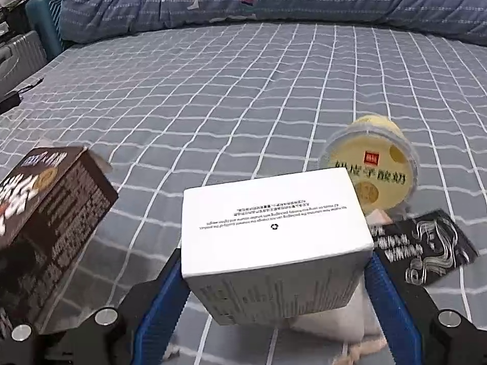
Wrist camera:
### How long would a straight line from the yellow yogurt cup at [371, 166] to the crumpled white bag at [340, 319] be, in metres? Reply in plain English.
A string stretched from the yellow yogurt cup at [371, 166] to the crumpled white bag at [340, 319] would measure 0.123 metres.

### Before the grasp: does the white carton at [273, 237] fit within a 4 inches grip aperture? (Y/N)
Y

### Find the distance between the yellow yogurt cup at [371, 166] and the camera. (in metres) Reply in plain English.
The z-distance from the camera to the yellow yogurt cup at [371, 166] is 0.248 metres.

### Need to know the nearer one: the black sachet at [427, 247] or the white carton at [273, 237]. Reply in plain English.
Between the white carton at [273, 237] and the black sachet at [427, 247], the nearer to the camera turns out to be the white carton.

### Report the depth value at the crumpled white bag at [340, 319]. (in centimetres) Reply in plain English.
The depth of the crumpled white bag at [340, 319] is 18.3 centimetres.

